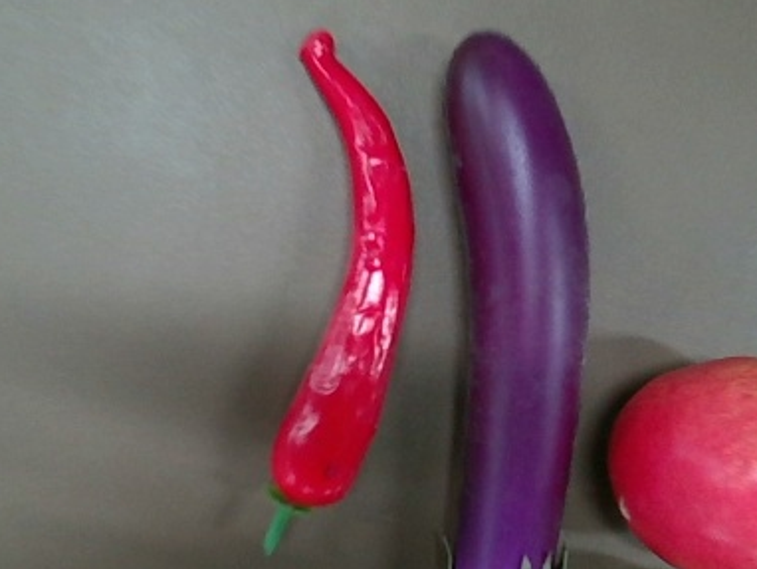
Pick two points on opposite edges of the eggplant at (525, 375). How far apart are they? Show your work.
Real span: about 3.8 cm
Edges: (468, 376), (581, 375)
Span in pixels = sqrt((581 - 468)^2 + (376 - 375)^2) = 113 px
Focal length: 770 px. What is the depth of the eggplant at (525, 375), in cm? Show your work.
Depth = focal length * real span / span in pixels = 770 * 3.8 / 113 = 25.9 cm
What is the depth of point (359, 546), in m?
0.30
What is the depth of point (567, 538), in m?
0.30
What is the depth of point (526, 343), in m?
0.25
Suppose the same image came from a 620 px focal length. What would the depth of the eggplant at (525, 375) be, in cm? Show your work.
Depth = focal length * real span / span in pixels = 620 * 3.8 / 113 = 20.8 cm
